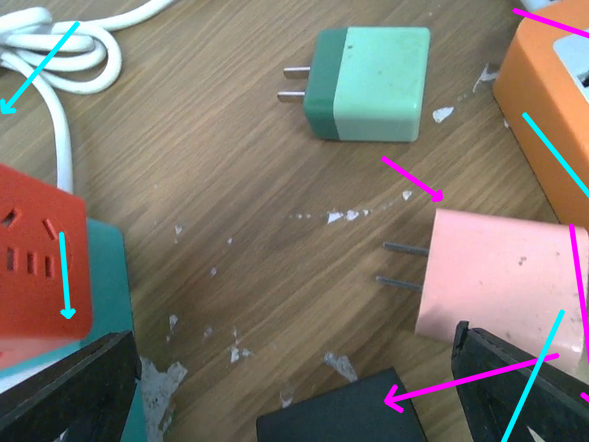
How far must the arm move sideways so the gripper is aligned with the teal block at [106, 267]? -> 8.4 cm left
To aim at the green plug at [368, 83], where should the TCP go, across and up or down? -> 2.7 cm right, then 6.2 cm up
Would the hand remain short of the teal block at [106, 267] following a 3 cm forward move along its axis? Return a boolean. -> true
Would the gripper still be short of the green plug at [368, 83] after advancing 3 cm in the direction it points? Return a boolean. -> true
